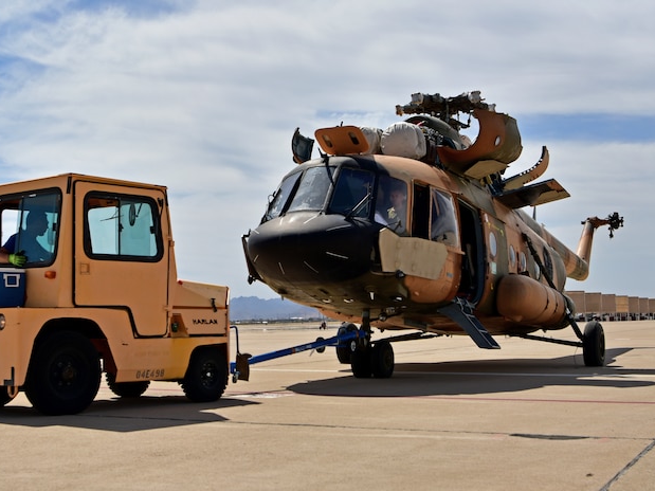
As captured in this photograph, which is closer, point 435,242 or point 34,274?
point 34,274

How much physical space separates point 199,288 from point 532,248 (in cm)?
857

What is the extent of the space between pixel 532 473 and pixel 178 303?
5.69m

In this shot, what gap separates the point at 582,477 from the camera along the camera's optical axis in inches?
207

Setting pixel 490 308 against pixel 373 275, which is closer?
pixel 373 275

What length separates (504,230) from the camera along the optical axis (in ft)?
51.6

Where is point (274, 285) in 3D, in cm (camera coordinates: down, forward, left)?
(58, 1275, 77)

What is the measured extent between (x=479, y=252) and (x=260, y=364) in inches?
214

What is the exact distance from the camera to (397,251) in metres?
12.0

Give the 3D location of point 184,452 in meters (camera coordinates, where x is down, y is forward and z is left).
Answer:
(1.51, 6.42, 1.04)

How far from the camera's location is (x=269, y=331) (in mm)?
57562

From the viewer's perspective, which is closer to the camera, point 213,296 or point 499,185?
point 213,296

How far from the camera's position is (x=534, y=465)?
572 centimetres

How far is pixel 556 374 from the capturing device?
1407 cm

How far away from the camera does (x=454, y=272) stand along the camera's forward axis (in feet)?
44.0

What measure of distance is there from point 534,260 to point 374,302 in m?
5.79

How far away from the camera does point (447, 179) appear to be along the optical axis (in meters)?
14.0

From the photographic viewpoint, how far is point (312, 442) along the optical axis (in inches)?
269

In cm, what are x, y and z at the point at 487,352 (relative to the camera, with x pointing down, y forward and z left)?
(266, 2165, -396)

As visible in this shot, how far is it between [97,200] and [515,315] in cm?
784

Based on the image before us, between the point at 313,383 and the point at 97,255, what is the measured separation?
4529 mm

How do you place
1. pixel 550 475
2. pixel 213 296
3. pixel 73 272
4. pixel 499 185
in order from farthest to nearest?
pixel 499 185
pixel 213 296
pixel 73 272
pixel 550 475

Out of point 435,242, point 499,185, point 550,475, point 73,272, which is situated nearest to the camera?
point 550,475
